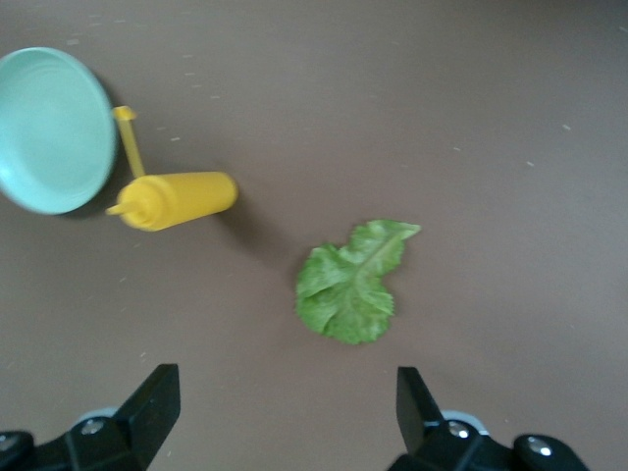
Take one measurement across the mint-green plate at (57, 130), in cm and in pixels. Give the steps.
Actual span ≈ 19.6 cm
Edge pixels: (58, 50), (58, 213)
Span in pixels = 213 - 50 = 163 px
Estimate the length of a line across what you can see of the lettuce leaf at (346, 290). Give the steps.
Actual span ≈ 14.0 cm
Edge pixels: (332, 336), (369, 221)
Span in pixels = √((369 - 332)² + (336 - 221)²) = 121 px
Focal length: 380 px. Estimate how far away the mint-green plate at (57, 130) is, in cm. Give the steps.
Depth = focal length × actual span / span in pixels = 380 × 19.6 / 163 = 45.7 cm
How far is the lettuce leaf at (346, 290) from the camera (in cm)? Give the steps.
Depth = focal length × actual span / span in pixels = 380 × 14.0 / 121 = 44.0 cm
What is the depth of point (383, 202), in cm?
41.4
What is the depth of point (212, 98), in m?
0.437
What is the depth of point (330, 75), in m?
0.404
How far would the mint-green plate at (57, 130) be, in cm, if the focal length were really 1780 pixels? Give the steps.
Depth = focal length × actual span / span in pixels = 1780 × 19.6 / 163 = 214.0 cm
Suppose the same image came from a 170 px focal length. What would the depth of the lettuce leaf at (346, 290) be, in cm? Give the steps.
Depth = focal length × actual span / span in pixels = 170 × 14.0 / 121 = 19.7 cm
